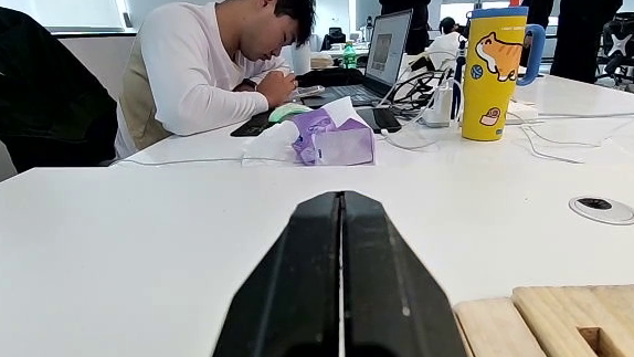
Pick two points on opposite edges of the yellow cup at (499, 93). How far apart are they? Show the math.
Real size ≈ 20.7 cm
Endpoints: (494, 140), (510, 8)
Apparent size = sqrt((510 - 494)^2 + (140 - 8)^2) = 133 px
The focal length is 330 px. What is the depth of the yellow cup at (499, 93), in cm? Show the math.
Distance = focal length * real size / apparent size = 330 * 20.7 / 133 = 51.4 cm
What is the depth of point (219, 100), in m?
0.75
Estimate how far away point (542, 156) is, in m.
0.50
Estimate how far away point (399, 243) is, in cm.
7.0
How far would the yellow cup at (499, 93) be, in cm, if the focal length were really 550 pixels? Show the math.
Distance = focal length * real size / apparent size = 550 * 20.7 / 133 = 85.6 cm
